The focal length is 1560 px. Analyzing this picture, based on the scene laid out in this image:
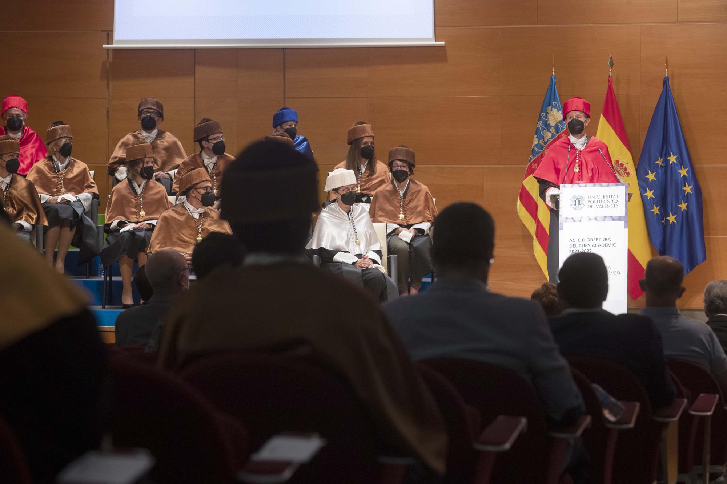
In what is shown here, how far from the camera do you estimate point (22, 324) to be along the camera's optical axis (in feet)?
6.62

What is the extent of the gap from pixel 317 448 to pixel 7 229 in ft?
1.80

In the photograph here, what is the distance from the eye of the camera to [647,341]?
4.62 metres

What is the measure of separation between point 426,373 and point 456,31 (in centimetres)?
1426

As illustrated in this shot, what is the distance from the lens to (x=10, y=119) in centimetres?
1526

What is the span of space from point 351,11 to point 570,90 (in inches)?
97.7

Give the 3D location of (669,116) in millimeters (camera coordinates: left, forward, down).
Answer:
(-3131, 15984, -1289)

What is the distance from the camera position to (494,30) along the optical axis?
16.9 meters

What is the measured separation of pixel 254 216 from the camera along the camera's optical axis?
3012mm

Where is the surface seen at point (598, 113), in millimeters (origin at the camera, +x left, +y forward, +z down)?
(-2505, 16625, -1372)

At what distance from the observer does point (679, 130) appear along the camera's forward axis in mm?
15906

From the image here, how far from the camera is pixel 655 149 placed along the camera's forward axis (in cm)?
1584

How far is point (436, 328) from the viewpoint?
12.4 ft

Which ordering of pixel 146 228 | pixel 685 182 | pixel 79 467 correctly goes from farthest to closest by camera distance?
pixel 685 182, pixel 146 228, pixel 79 467

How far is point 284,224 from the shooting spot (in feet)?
9.89

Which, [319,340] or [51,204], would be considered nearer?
[319,340]

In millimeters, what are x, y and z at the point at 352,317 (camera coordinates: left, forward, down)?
(20, 2682, 131)

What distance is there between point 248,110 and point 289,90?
503 millimetres

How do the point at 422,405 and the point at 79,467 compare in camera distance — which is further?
the point at 422,405

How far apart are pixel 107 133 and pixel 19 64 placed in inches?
48.5

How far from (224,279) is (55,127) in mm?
12076

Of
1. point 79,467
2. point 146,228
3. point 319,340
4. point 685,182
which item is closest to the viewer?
point 79,467

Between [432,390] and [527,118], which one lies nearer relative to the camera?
[432,390]
